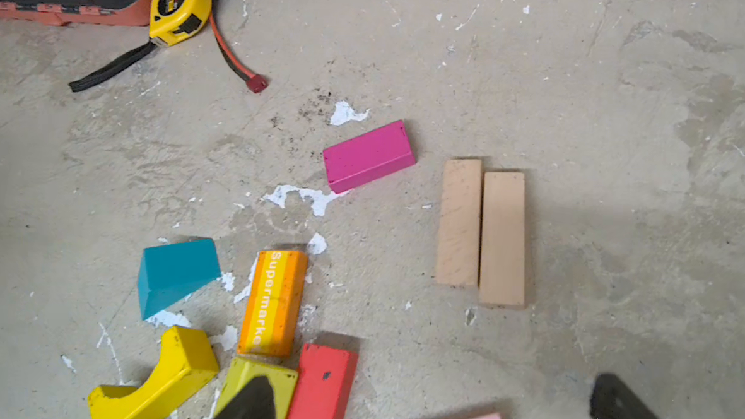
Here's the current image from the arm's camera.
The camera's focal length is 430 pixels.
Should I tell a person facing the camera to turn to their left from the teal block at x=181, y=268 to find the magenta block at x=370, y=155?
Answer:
yes
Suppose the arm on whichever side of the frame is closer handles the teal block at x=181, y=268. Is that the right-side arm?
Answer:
no
